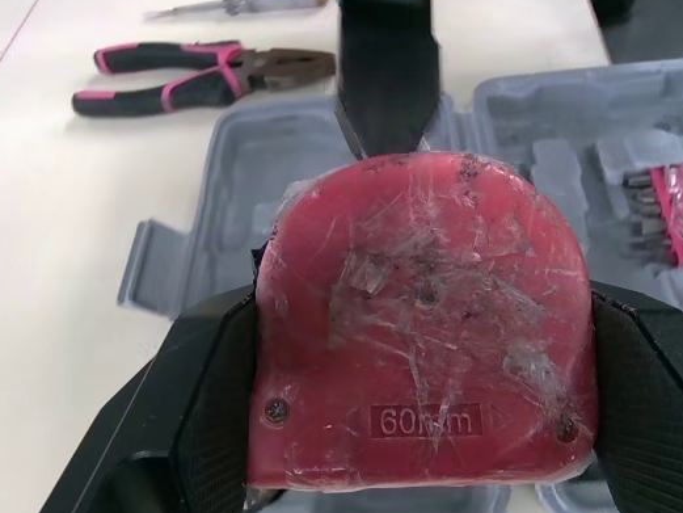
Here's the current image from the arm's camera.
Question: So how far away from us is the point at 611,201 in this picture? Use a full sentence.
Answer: The depth of the point at 611,201 is 0.215 m.

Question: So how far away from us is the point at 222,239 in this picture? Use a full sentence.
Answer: The depth of the point at 222,239 is 0.236 m.

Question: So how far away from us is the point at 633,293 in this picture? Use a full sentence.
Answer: The depth of the point at 633,293 is 0.089 m.

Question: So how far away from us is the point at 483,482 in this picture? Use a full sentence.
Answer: The depth of the point at 483,482 is 0.082 m.

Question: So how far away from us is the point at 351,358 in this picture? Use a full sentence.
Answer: The depth of the point at 351,358 is 0.086 m.

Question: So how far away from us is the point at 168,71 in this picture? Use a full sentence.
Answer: The depth of the point at 168,71 is 0.325 m.

